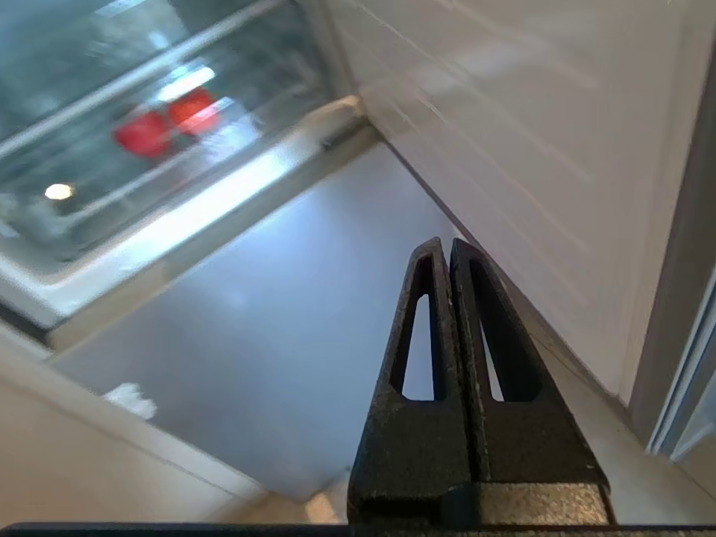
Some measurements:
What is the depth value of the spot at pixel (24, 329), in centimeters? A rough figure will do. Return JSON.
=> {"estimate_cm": 74}
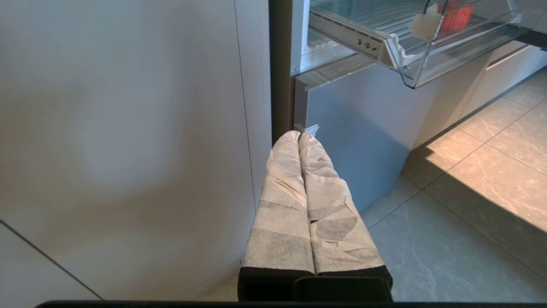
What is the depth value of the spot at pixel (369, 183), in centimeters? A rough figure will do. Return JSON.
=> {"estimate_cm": 109}
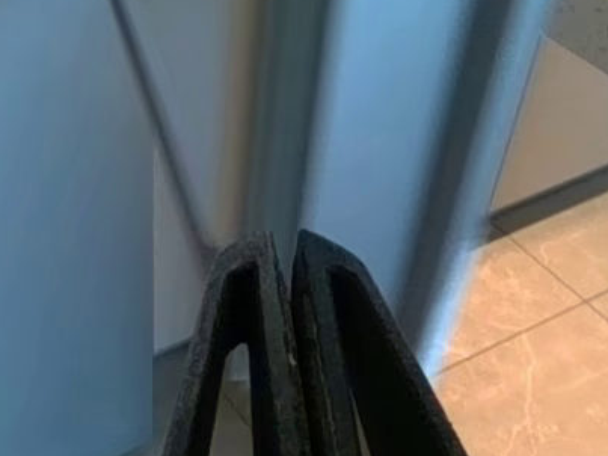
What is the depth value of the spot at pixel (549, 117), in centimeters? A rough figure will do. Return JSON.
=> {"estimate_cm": 151}
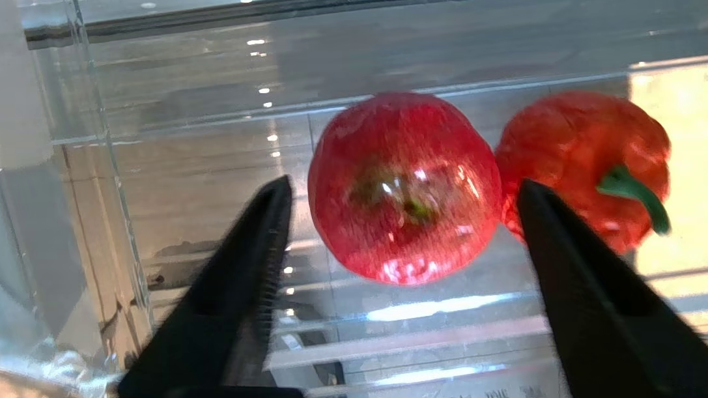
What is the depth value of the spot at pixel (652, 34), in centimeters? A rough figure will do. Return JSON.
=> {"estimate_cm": 28}
